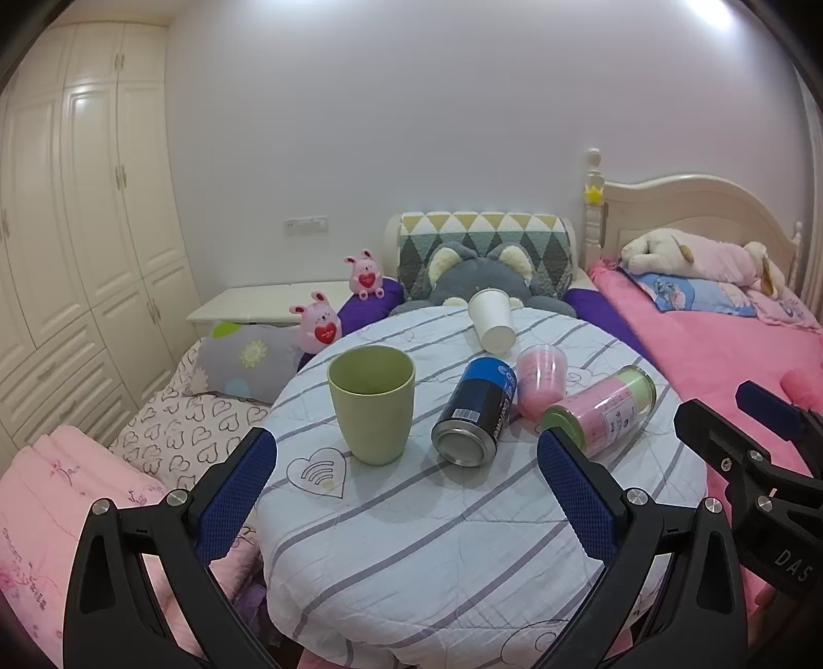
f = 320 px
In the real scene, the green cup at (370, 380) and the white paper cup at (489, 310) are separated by 23 cm, point to point.
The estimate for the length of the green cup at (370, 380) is 12 cm.
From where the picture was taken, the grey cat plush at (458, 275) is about 103 cm away.
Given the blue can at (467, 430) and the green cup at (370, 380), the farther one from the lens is the green cup.
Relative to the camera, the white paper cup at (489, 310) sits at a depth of 46 cm.
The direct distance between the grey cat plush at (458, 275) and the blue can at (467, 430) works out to 82 cm.
